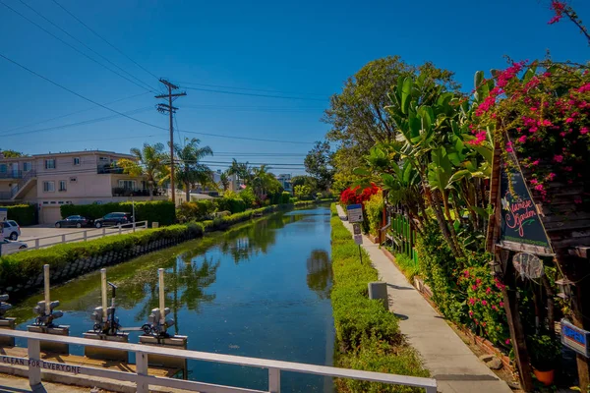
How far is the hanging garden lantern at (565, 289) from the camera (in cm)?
379.7
